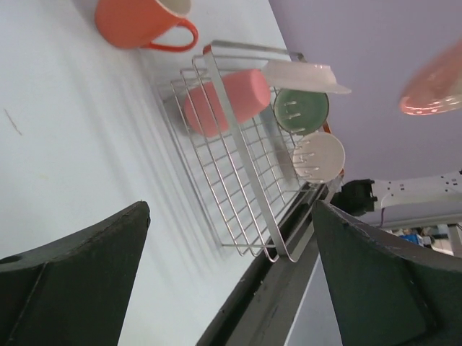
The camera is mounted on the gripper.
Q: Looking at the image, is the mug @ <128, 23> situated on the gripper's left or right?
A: left
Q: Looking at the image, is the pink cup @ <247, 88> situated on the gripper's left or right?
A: right
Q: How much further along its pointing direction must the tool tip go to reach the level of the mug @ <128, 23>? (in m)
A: about 0.25 meters
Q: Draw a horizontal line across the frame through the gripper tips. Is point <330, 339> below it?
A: yes
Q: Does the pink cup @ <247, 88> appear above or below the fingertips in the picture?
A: above
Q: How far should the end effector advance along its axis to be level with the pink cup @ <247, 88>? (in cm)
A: about 23 centimeters
